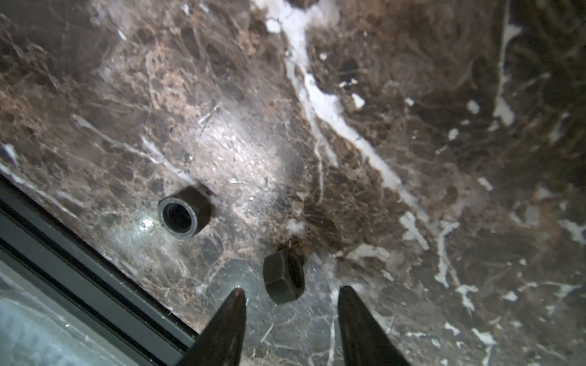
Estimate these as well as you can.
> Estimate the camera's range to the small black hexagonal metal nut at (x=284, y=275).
3.5 in
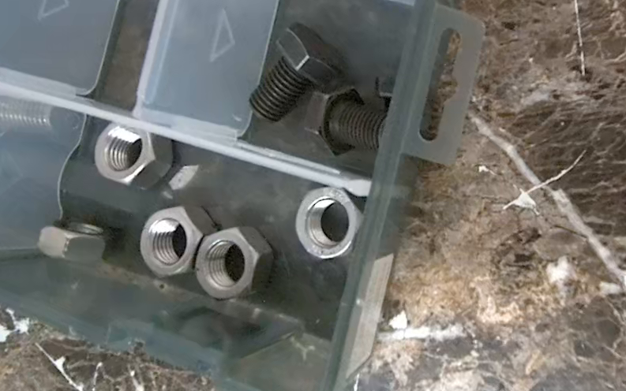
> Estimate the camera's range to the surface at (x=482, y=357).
7.3 in
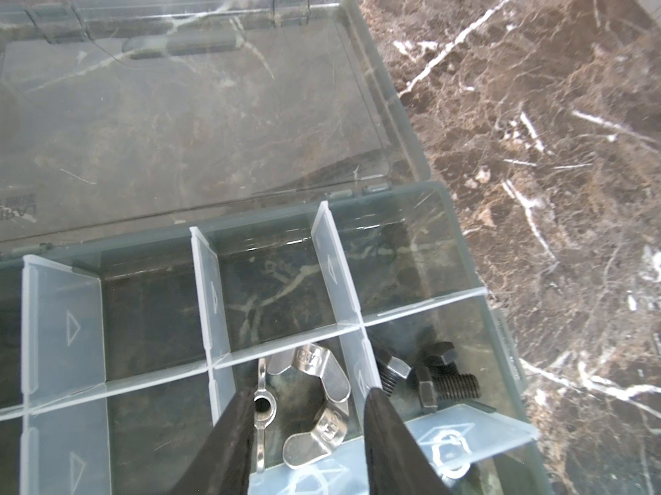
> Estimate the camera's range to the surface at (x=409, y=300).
8.1 in
